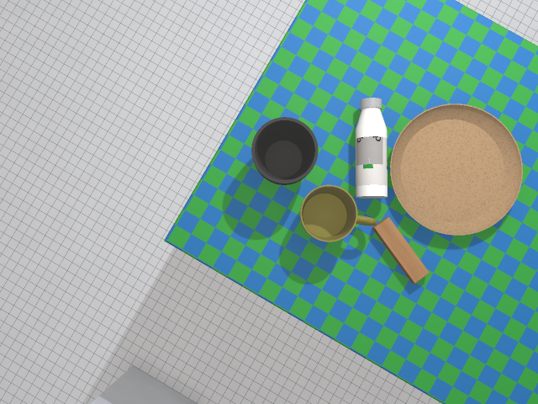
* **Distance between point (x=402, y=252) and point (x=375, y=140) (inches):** 6.2 inches
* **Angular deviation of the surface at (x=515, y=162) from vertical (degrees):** 41 deg
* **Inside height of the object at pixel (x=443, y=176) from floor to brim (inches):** 0.7 inches
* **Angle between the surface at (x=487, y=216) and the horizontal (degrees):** 40 deg
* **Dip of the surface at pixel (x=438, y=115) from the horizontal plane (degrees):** 41 deg
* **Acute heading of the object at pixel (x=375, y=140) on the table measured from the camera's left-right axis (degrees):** 90 deg
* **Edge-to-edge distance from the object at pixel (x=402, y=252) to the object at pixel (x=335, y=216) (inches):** 0.3 inches
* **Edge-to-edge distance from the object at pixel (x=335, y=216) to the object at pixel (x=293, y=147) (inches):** 0.7 inches
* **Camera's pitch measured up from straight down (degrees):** 4 deg
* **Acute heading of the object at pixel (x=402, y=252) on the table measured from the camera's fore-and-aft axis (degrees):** 32 deg
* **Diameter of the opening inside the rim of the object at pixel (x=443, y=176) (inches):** 7.1 inches
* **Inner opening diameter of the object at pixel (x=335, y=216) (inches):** 2.8 inches
